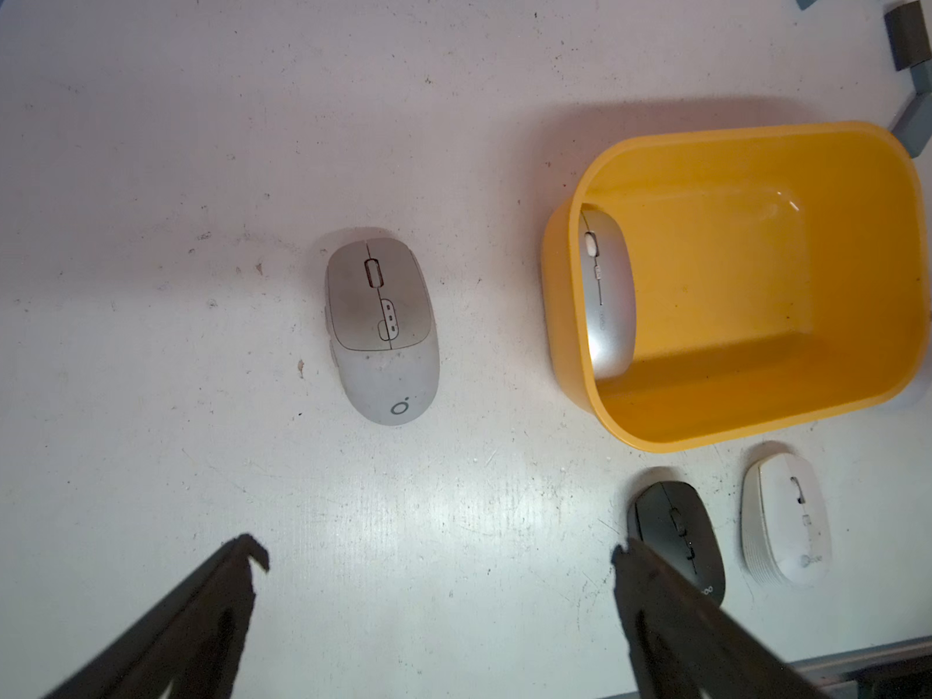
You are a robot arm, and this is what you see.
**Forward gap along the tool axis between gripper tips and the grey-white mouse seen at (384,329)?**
Looks like 0.137 metres.

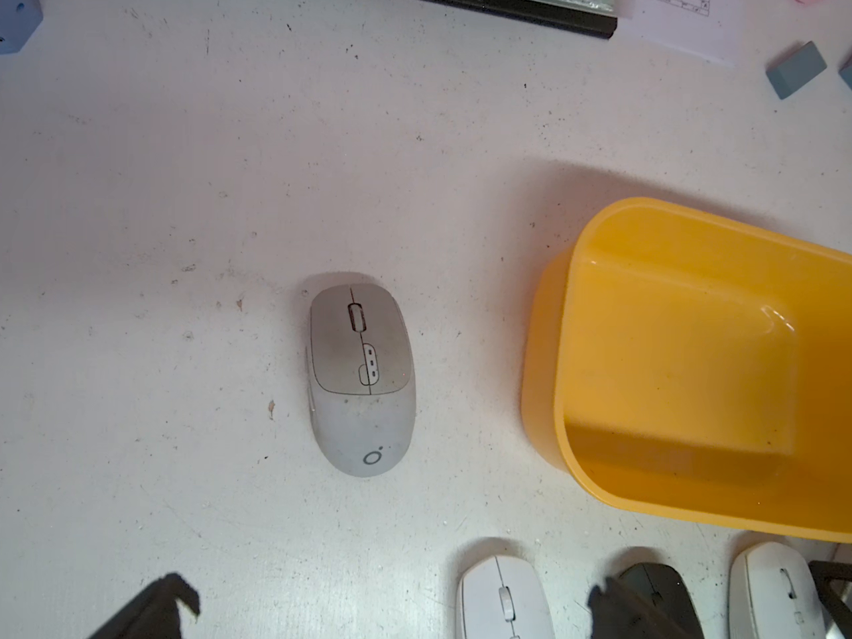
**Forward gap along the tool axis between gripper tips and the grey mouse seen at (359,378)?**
Looks like 0.153 metres.

